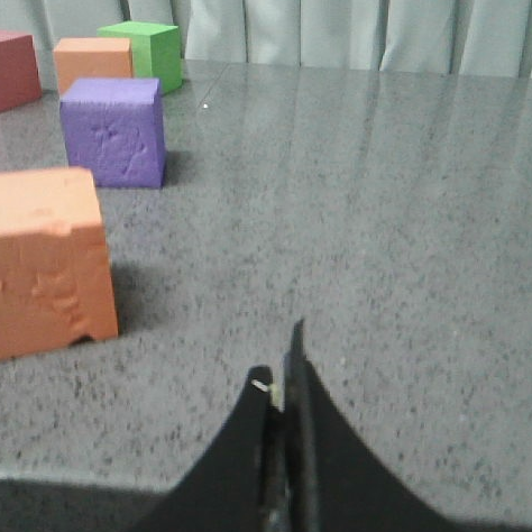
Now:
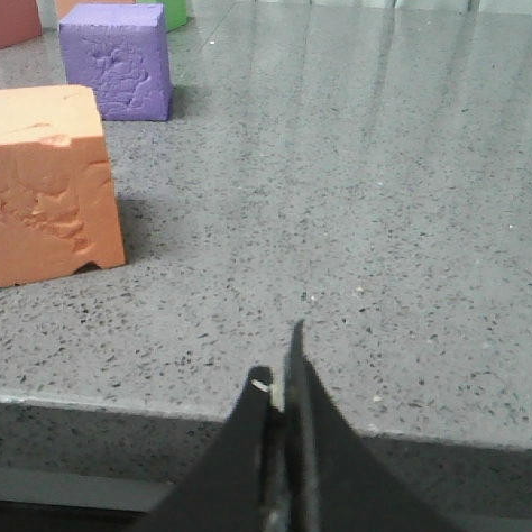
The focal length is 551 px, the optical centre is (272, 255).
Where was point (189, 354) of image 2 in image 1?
[178, 428]
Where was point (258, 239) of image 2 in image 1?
[247, 309]
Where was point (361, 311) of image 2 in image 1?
[344, 384]
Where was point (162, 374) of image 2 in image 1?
[152, 449]
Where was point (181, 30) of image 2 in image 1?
[176, 93]
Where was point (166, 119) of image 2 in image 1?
[160, 186]
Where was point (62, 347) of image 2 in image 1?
[56, 422]
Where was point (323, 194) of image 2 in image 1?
[310, 263]
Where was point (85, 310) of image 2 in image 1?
[79, 383]
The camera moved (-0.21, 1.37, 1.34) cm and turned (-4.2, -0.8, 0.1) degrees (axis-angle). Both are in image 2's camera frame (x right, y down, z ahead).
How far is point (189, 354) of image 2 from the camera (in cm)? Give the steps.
In image 1: (178, 428)
Lens distortion: small
Corrected for the turn = (178, 428) rotated by (4.2, 0.8, -0.1) degrees = (188, 384)
Parallax in y = 384 − 354 = 30 px
Pixels from centre = 384 − 255 = 129 px
Depth = (focal length × move down − pixels from centre × move ahead) ÷ parallax = (551 × 1.37 − 129 × 1.34) ÷ 30 = (754.87 − 172.86) ÷ 30 = 582.01 ÷ 30 = 19.4 cm
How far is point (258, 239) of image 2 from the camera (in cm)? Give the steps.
In image 1: (247, 309)
Lens distortion: small
Corrected for the turn = (247, 309) rotated by (4.2, 0.8, -0.1) degrees = (255, 268)
Parallax in y = 268 − 239 = 29 px
Pixels from centre = 268 − 255 = 13 px
Depth = (focal length × move down − pixels from centre × move ahead) ÷ parallax = (551 × 1.37 − 13 × 1.34) ÷ 29 = (754.87 − 17.42) ÷ 29 = 737.45 ÷ 29 = 25.4 cm
